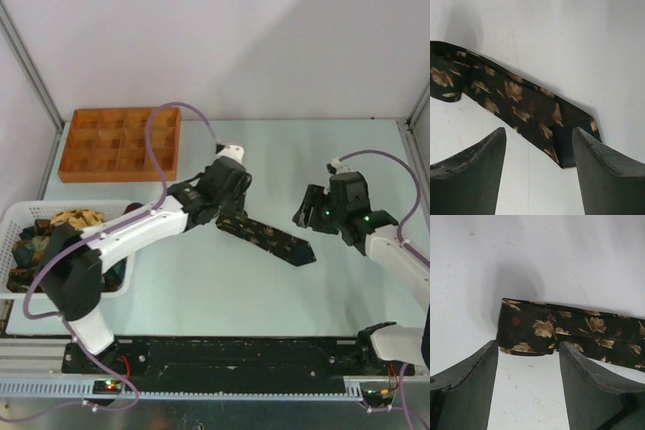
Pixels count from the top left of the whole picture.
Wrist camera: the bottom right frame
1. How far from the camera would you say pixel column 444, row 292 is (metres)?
Approximately 0.27 m.
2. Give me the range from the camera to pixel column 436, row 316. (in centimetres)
It's 27 cm away.
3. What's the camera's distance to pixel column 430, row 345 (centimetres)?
27 cm.
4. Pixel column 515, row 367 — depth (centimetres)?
28 cm.
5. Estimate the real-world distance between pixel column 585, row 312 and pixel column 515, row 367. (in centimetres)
Estimated: 13 cm.
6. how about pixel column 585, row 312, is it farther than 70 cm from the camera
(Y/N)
N
